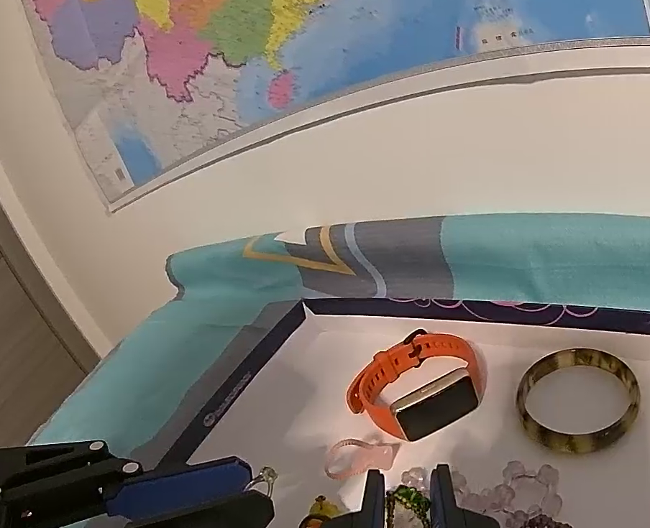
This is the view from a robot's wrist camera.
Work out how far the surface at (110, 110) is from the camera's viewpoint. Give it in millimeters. 545 mm from the camera.
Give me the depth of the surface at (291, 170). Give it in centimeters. The surface at (291, 170) sits about 40.6 cm away.
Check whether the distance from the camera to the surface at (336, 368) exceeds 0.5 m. No.
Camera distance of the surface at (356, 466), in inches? 8.0 in, roughly.
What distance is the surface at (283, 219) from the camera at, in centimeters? About 44.9 cm.
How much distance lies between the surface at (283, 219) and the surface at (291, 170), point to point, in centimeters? Looks like 6.1 cm.
